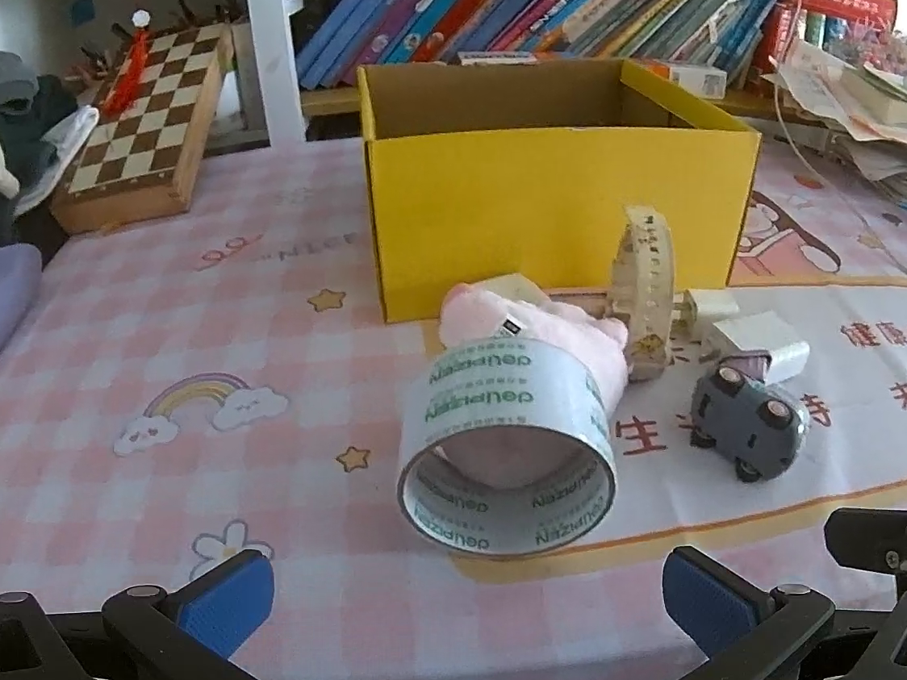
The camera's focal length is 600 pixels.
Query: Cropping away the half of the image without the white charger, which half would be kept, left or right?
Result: right
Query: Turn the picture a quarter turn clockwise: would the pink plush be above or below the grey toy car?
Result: above
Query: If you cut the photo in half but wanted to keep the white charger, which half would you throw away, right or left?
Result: left
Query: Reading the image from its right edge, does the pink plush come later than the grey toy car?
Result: yes
